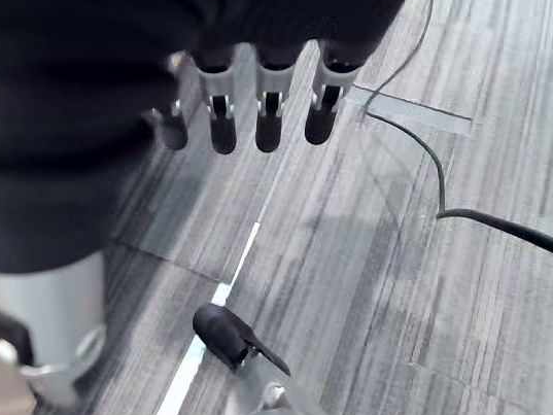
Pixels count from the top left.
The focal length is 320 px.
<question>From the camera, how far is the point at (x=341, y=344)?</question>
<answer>548 millimetres.</answer>
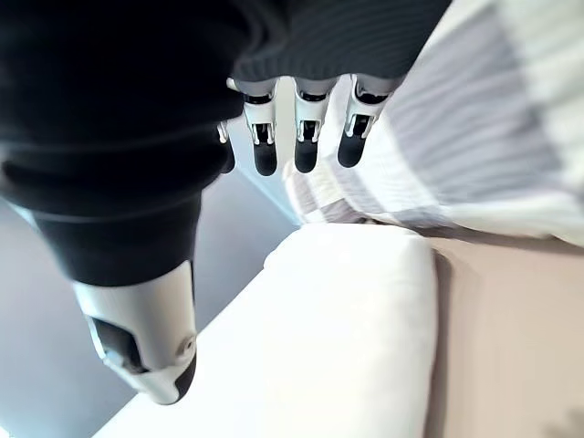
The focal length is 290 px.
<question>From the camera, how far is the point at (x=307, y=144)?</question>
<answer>184 millimetres.</answer>
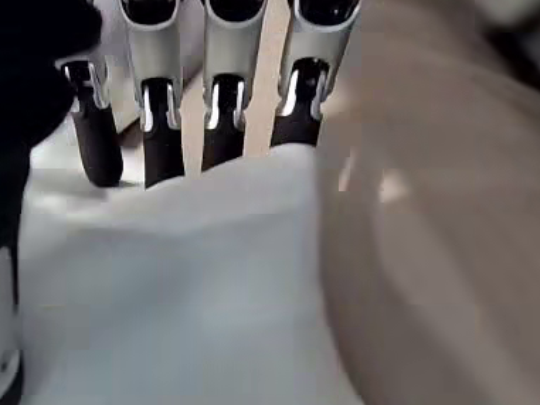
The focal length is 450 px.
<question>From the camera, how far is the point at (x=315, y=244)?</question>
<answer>107 millimetres.</answer>
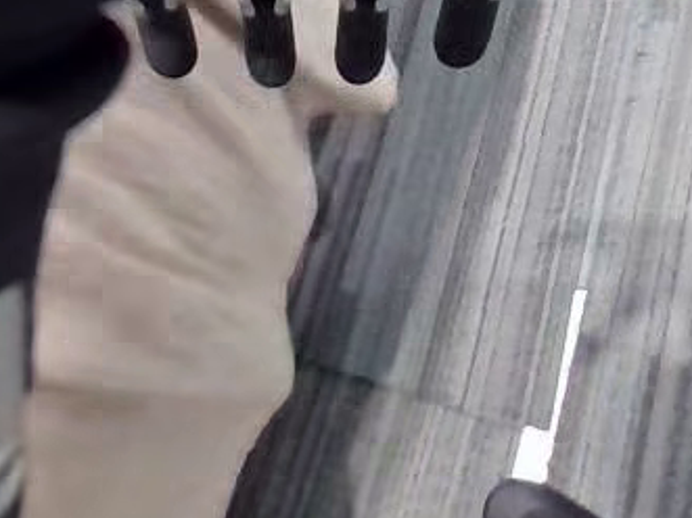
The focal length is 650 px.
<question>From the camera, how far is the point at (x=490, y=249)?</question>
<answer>623 millimetres.</answer>
